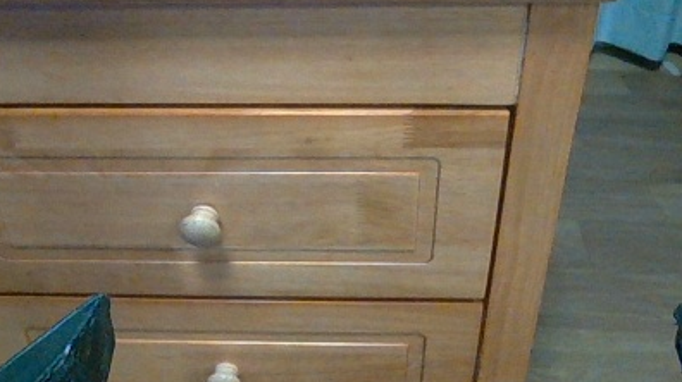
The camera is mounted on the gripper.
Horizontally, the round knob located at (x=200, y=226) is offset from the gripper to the left.
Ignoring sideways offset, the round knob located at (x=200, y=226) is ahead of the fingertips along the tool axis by 26.5 cm.
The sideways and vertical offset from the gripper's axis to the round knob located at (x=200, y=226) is 8.5 cm to the left and 17.4 cm down.
